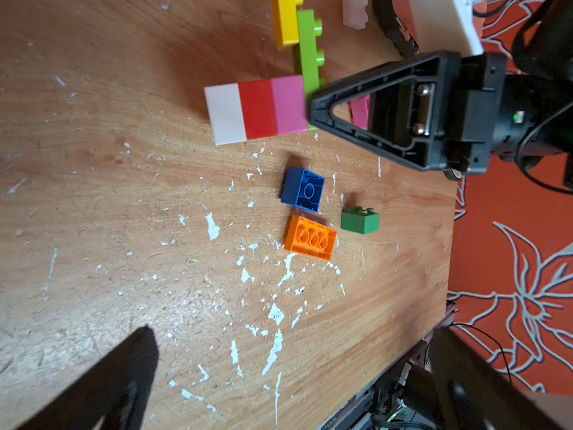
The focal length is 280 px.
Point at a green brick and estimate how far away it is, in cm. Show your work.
Location: (358, 221)
Endpoints: (340, 217), (379, 222)
Apparent size = √((379 - 340)² + (222 - 217)²) = 39 px
Actual size ≈ 4.4 cm
Depth = focal length · actual size / apparent size = 280 · 4.4 / 39 = 31.6 cm
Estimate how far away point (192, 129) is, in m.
0.196
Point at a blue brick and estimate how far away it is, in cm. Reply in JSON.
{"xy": [302, 190], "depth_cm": 25.2}
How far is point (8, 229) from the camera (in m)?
0.135
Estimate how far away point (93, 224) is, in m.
0.160
